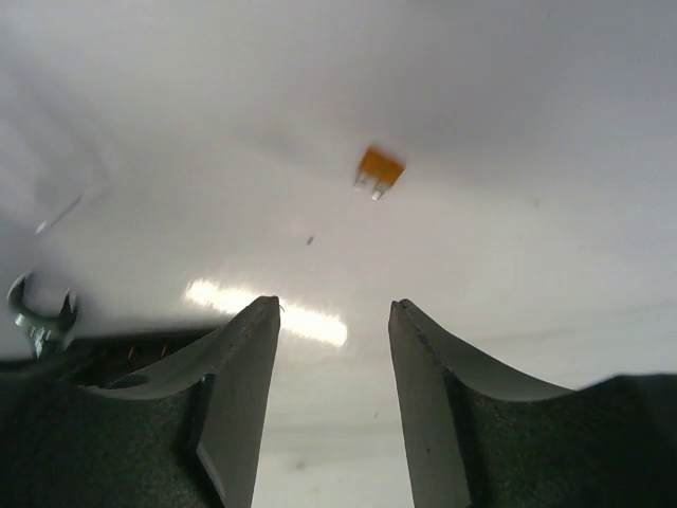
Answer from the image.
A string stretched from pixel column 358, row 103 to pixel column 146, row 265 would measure 133 mm.
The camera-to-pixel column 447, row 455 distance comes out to 76 mm.
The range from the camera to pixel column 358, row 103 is 182 mm.
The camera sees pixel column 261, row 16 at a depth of 169 mm.
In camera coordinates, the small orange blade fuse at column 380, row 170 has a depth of 192 mm.
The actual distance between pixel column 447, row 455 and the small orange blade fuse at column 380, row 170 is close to 139 mm.
